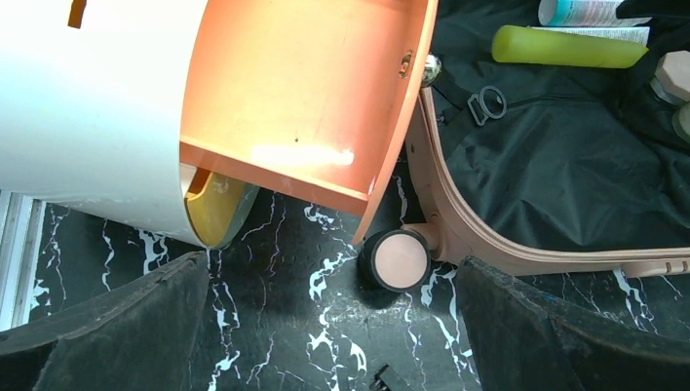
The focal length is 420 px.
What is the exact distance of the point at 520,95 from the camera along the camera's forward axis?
1.657 feet

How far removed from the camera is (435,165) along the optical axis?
0.328 metres

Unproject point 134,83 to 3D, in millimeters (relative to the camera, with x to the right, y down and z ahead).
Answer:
(-98, -52, 194)

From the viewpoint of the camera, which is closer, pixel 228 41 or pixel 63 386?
pixel 63 386

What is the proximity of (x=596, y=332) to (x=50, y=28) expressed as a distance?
0.779 feet

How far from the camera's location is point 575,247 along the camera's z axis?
414 millimetres

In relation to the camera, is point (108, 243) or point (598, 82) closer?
point (108, 243)

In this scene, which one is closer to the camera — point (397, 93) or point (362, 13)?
point (397, 93)

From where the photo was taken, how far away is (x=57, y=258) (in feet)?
1.208

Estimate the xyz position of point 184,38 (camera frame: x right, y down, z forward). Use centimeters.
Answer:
(-7.3, -7.1, 19.1)

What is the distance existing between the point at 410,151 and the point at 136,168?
244 mm

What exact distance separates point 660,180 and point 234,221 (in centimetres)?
47.0

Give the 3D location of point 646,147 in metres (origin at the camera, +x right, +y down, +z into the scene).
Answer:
(0.351, -0.055, 0.494)

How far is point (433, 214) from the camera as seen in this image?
0.381 meters

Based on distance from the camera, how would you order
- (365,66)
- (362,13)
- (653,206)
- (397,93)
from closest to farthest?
1. (397,93)
2. (365,66)
3. (362,13)
4. (653,206)

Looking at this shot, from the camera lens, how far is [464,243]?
0.341m

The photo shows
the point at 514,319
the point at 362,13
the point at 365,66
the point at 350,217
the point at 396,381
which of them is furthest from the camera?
the point at 350,217

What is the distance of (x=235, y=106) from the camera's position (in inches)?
10.00

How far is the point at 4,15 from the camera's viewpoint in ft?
0.627

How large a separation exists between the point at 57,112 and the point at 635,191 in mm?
539

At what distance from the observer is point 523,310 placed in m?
0.097

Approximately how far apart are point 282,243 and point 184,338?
0.917ft

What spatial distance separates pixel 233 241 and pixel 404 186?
0.186 meters
